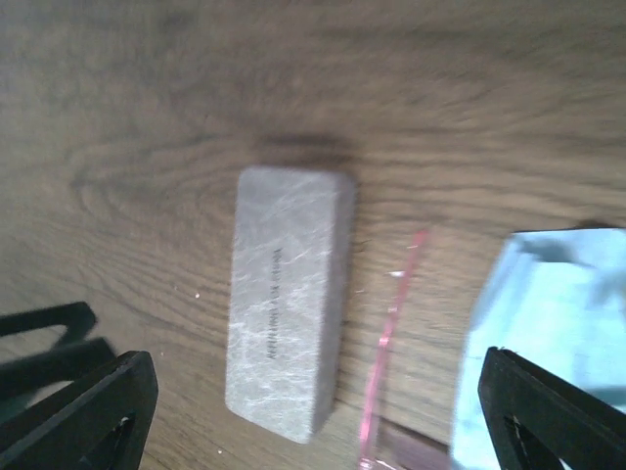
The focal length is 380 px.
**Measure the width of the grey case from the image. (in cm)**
6.9

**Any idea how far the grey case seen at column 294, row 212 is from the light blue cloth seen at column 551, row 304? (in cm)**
13.4

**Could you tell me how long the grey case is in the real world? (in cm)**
15.9

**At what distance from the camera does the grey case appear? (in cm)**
21.0

